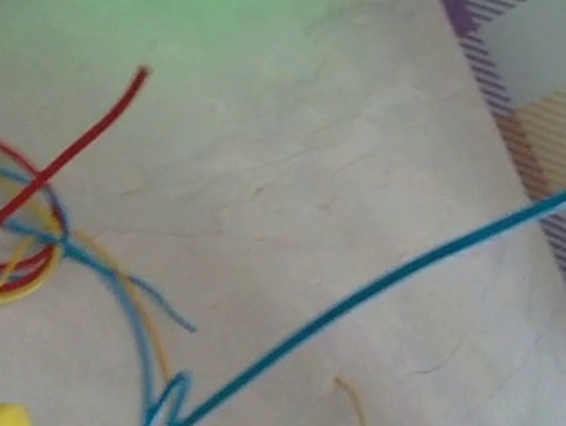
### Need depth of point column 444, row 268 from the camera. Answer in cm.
The camera is 46.9 cm from point column 444, row 268.

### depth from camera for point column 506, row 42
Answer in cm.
Roughly 66.4 cm from the viewpoint.

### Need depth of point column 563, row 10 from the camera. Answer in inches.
I'd estimate 24.6 in.

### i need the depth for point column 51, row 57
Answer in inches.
I'd estimate 12.1 in.

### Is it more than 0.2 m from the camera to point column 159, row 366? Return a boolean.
True

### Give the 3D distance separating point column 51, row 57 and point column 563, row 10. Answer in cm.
Somewhere around 49.0 cm.

